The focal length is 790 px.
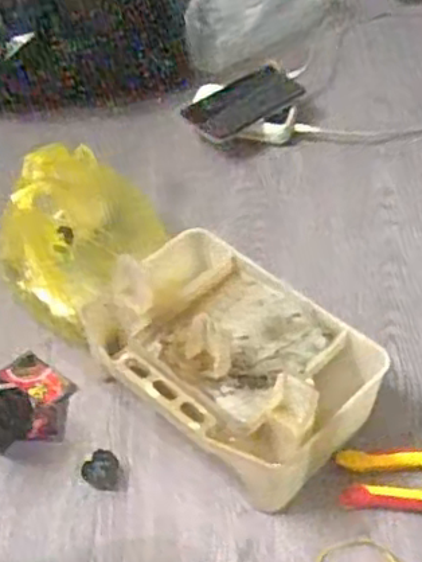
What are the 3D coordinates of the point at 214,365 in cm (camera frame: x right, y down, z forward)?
(0.3, 7.4, 67.9)

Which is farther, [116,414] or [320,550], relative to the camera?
[116,414]

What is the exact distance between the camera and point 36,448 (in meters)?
0.706

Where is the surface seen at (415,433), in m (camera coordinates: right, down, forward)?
(0.201, 0.150, 0.754)

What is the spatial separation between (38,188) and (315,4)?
65.8cm

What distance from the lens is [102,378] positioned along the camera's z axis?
74.3 centimetres

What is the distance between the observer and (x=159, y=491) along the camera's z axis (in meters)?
0.673

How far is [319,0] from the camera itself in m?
1.204

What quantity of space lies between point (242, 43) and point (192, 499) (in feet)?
2.256

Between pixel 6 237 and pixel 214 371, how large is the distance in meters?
0.305

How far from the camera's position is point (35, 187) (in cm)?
69.1

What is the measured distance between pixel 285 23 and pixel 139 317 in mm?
647

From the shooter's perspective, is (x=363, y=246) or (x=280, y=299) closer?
(x=280, y=299)

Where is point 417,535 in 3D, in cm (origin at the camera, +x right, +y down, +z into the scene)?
(17.6, 21.7, 64.7)

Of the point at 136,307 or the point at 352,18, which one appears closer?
the point at 136,307

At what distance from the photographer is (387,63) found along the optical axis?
1098 mm

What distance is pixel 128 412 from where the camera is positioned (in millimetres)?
725

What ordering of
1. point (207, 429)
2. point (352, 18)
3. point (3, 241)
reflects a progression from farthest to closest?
point (352, 18), point (3, 241), point (207, 429)

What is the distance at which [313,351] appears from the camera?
690 millimetres

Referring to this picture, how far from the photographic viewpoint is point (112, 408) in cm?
72.6

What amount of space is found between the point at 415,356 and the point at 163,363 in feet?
0.885

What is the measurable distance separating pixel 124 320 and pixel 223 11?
56.1cm

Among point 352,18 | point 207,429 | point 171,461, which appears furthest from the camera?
point 352,18
